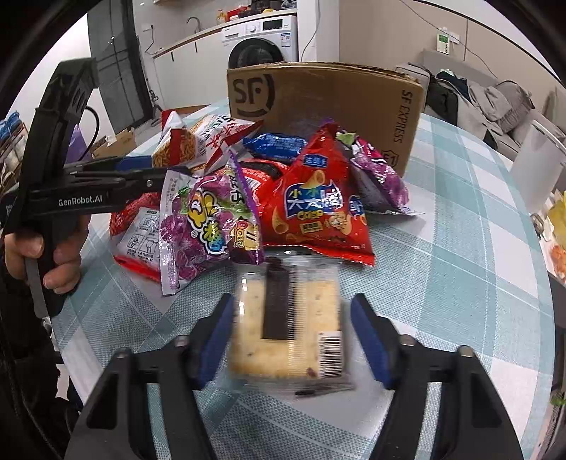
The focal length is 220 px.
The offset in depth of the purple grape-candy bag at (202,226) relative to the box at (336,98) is -35 mm.
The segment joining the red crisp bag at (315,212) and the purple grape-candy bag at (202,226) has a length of 64 mm.
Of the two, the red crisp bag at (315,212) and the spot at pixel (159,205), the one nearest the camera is the red crisp bag at (315,212).
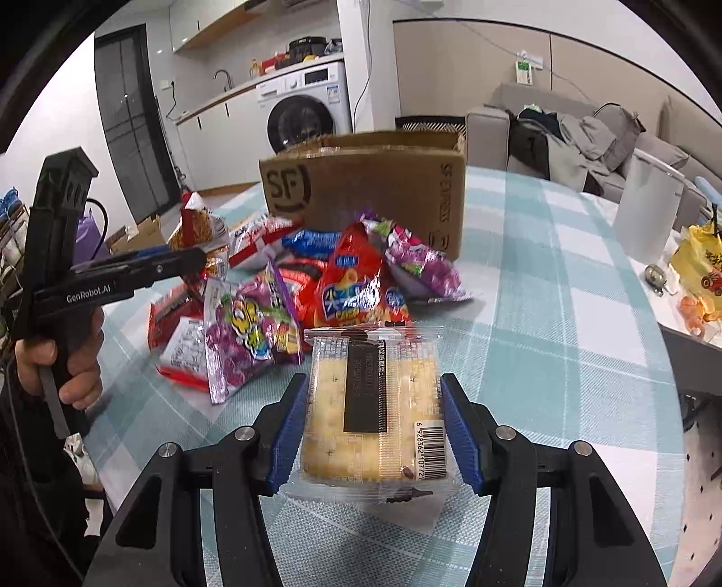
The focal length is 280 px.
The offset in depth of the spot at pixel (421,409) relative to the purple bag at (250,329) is -51 mm.
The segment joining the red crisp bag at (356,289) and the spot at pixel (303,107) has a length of 1704 mm.
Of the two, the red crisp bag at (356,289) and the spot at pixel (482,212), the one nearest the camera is the red crisp bag at (356,289).
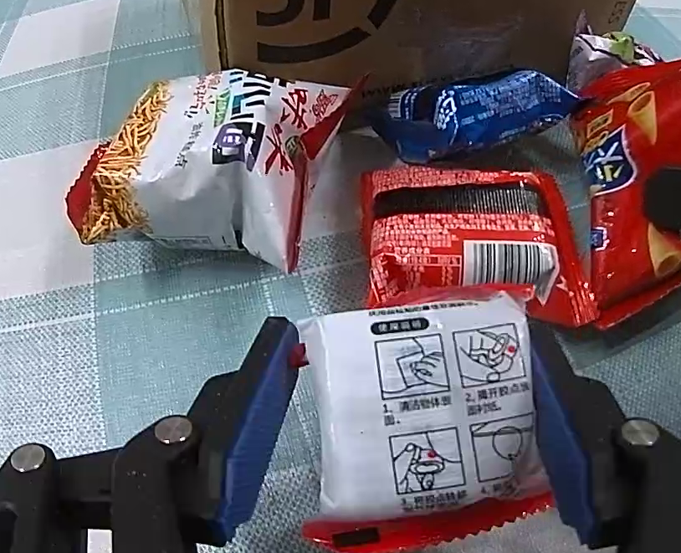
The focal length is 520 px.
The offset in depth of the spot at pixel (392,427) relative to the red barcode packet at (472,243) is -48 mm.
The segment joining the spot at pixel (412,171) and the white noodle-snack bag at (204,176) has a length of 76 mm.
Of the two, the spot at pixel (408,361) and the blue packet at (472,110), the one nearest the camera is the spot at pixel (408,361).
